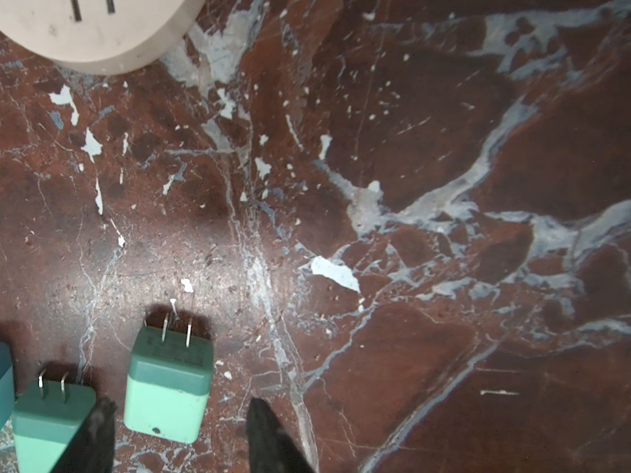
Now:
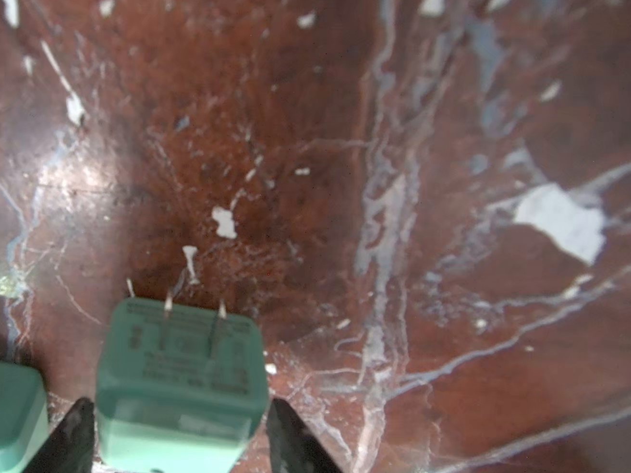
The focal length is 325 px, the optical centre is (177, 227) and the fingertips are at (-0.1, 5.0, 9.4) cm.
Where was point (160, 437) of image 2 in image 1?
[159, 392]
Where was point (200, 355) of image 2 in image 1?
[181, 350]
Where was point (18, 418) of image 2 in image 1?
[82, 410]
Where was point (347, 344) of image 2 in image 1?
[264, 352]
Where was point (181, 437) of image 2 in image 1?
[170, 392]
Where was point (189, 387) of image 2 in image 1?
[174, 362]
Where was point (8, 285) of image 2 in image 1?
[83, 329]
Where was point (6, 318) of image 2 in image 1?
[79, 351]
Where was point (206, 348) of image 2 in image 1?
[184, 348]
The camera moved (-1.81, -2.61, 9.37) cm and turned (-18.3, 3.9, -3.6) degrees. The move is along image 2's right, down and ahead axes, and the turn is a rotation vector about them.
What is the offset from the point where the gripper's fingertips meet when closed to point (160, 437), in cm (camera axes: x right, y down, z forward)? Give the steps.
In image 1: (159, 392)
Lens distortion: small
Corrected for the turn = (159, 392) rotated by (18.3, -3.9, 3.6) degrees = (133, 275)
Disparity in y = 275 - 437 = -162 px
Pixels from centre = 275 - 227 = 48 px
Depth = (focal length * move down - pixels from centre * move ahead) / disparity = (325 * (-2.61) - 48 * 9.37) / (-162) = (-848.25 - 449.76) / (-162) = -1298.01 / (-162) = 8.0 cm
Right of the camera: about -0.4 cm
Down from the camera: about 4.8 cm
Offset = (right, down, depth) - fingertips = (-0.4, 4.8, 8.0) - (-0.1, 5.0, 9.4) = (-0.3, -0.2, -1.4) cm
Would the fingertips close on that exact spot? yes
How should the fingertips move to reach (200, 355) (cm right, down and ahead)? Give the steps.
In image 1: (181, 350)
Lens distortion: small
Corrected for the turn = (181, 350) rotated by (18.3, -3.9, 3.6) degrees = (155, 240)
Disparity in y = 240 - 355 = -115 px
Pixels from centre = 240 - 227 = 13 px
Depth = (focal length * move down - pixels from centre * move ahead) / disparity = (325 * (-2.61) - 13 * 9.37) / (-115) = (-848.25 - 121.81) / (-115) = -970.06 / (-115) = 8.4 cm
Right of the camera: about 0.6 cm
Down from the camera: about 3.1 cm
Offset = (right, down, depth) - fingertips = (0.6, 3.1, 8.4) - (-0.1, 5.0, 9.4) = (0.7, -1.9, -1.0) cm
Would the fingertips close on that exact spot? no
